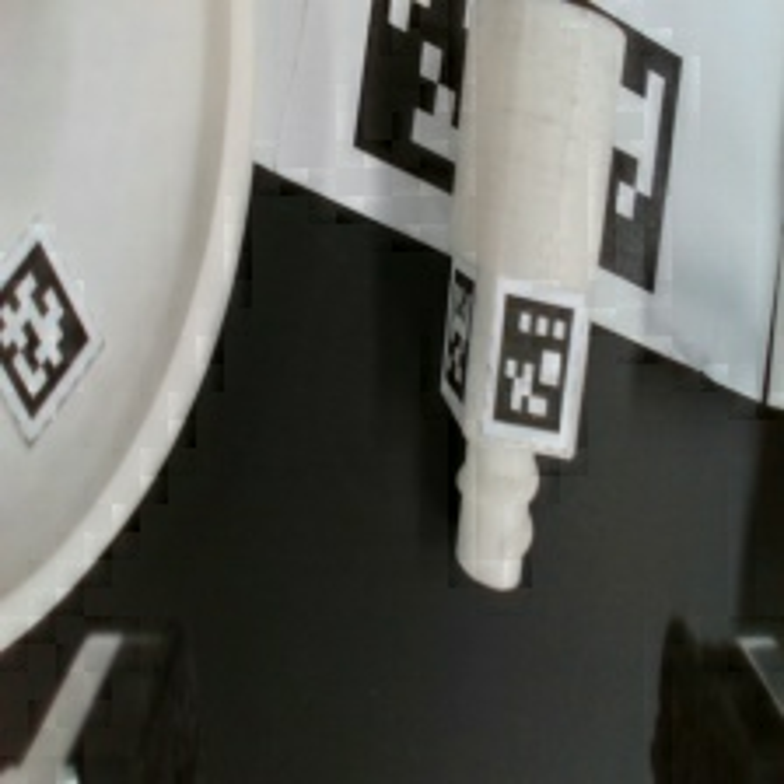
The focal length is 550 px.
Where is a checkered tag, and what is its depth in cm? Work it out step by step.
Position in the image: (540, 337)
Edge pixels: (493, 363), (583, 374)
Span in pixels = sqrt((583 - 493)^2 + (374 - 363)^2) = 91 px
Physical span ≈ 2.5 cm
Depth = focal length * physical span / span in pixels = 550 * 2.5 / 91 = 15.1 cm
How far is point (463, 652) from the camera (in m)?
0.185
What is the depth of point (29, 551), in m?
0.153
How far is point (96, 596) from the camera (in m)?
0.162
